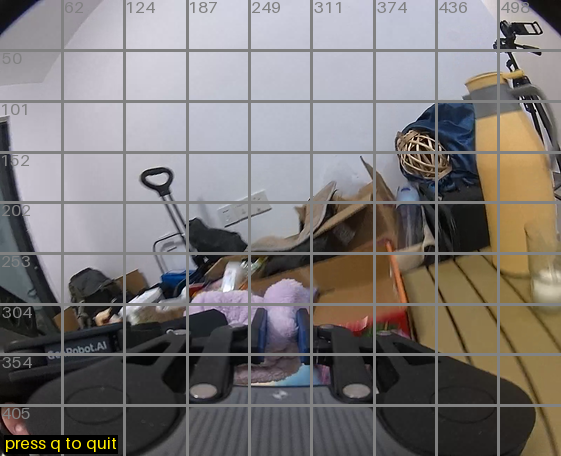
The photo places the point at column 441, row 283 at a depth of 38.2 cm.
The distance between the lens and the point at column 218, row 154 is 108.6 cm.
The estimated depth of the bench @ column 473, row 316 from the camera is 27.7 cm.
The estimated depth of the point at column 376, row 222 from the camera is 62.8 cm.
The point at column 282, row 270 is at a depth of 62.1 cm.
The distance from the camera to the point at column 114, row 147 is 121.1 cm.
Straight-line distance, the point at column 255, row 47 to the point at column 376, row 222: 90.6 cm.
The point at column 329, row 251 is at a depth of 57.5 cm.
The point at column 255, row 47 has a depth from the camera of 85.7 cm.
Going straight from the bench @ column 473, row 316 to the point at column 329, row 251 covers 34.8 cm.
